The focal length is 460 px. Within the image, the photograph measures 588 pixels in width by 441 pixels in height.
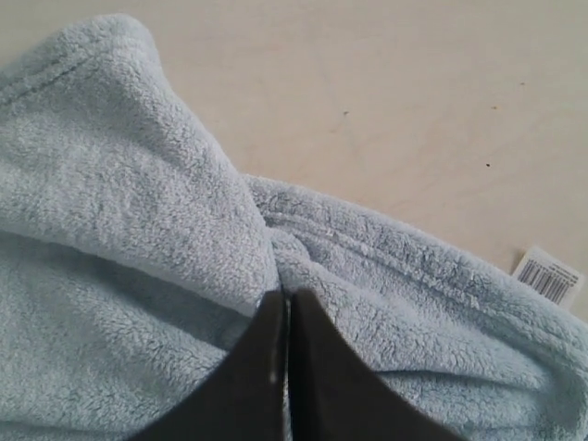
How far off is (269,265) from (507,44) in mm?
182

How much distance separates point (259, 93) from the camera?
244 mm

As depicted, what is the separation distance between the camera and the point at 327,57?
0.814 feet

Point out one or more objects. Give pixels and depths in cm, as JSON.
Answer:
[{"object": "small white tag", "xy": [548, 274], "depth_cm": 22.2}]

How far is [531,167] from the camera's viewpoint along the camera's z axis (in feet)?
0.771

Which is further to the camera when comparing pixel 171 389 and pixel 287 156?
pixel 287 156

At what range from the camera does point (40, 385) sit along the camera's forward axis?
18.6 cm

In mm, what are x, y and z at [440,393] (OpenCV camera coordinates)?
(61, 72, 195)

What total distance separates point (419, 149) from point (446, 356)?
10.3 cm

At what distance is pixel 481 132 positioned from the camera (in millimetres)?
239

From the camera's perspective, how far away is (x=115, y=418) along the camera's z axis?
18.2 centimetres

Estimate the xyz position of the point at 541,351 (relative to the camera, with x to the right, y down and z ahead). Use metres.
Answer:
(0.105, 0.055, 0.198)

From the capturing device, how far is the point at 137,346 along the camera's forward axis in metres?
0.186

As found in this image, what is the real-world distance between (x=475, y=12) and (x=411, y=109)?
0.071 m

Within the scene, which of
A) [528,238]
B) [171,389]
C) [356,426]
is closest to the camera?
[356,426]

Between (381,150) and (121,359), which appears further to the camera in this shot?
(381,150)

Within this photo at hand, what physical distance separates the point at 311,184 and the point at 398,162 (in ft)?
0.154

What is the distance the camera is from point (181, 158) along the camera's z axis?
0.194 meters
